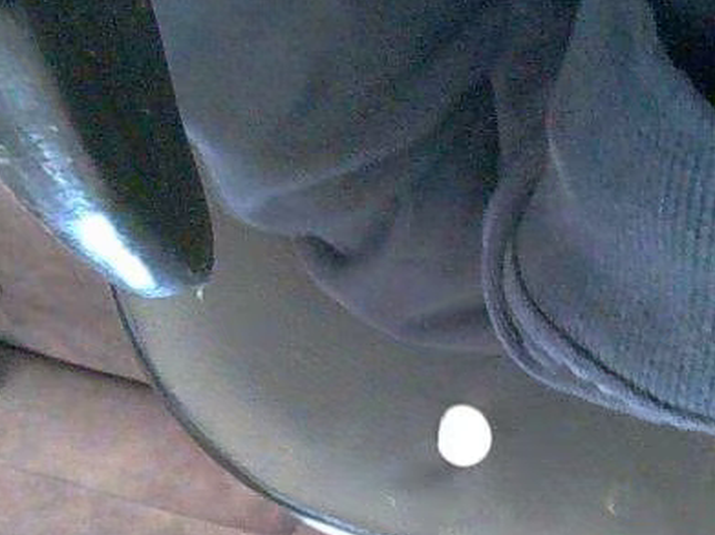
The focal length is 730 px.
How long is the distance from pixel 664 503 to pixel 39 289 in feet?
2.013

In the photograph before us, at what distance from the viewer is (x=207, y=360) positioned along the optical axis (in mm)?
252

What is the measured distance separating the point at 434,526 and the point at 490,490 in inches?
0.93

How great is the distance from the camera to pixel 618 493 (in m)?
0.249

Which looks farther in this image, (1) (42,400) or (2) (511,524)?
(1) (42,400)

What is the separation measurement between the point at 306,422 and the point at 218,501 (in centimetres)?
57.3

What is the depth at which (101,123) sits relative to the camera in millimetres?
70

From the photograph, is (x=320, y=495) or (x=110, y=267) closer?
(x=110, y=267)

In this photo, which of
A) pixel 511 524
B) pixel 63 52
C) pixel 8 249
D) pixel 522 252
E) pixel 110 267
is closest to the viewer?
pixel 63 52

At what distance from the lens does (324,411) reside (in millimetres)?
249

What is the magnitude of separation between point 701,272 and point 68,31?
0.069 metres

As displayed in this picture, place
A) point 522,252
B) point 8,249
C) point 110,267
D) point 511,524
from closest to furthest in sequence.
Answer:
point 110,267
point 522,252
point 511,524
point 8,249

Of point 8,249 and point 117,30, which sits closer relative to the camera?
point 117,30

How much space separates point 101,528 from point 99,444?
0.086 meters

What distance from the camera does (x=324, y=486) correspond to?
0.250m

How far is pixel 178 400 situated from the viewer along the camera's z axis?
0.256m

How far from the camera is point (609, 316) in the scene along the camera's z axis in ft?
0.334

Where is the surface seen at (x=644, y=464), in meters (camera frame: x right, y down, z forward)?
(0.102, 0.070, 0.249)

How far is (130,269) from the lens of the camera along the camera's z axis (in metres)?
0.086

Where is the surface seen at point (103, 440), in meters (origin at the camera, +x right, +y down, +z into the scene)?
(-0.263, 0.181, 0.776)

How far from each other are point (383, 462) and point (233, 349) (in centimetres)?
6.4

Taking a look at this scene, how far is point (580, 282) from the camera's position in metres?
0.106

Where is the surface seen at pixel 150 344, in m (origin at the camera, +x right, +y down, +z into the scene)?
(-0.070, 0.026, 0.256)
